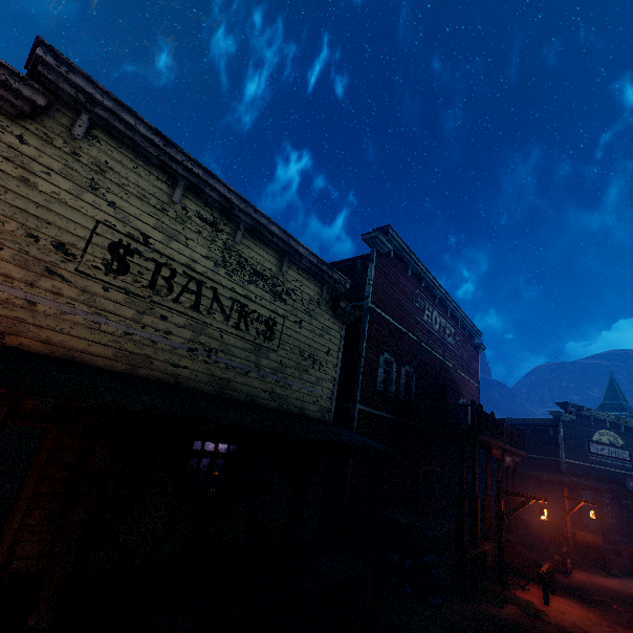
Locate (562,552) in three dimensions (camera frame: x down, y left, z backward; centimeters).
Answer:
(1021, -1064, -1471)

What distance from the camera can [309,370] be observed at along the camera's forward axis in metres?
10.1

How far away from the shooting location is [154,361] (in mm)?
6601

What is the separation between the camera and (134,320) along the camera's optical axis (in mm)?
6366

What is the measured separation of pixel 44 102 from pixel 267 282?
216 inches

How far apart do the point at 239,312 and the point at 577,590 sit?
1652 cm

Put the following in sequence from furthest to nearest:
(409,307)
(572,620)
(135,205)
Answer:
(409,307)
(572,620)
(135,205)

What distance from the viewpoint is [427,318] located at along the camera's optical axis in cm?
1803

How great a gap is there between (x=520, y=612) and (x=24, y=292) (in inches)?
572

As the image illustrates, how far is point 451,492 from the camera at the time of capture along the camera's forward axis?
18.6 m

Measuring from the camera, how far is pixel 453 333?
69.4ft

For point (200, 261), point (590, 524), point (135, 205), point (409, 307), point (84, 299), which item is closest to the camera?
point (84, 299)

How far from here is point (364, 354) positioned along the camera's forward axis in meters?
12.7

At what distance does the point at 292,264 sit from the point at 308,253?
23.7 inches

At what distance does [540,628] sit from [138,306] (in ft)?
42.8

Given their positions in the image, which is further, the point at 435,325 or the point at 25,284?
the point at 435,325

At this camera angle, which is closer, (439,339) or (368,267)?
(368,267)

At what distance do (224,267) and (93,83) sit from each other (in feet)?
13.3

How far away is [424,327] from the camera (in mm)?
17697

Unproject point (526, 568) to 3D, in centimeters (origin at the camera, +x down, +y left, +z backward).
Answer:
(981, -819, -1326)

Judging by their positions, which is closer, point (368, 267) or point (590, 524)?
point (368, 267)

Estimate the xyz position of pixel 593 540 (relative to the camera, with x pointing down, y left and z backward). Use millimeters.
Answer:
(10801, -13397, -16418)

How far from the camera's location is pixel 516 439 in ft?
58.2
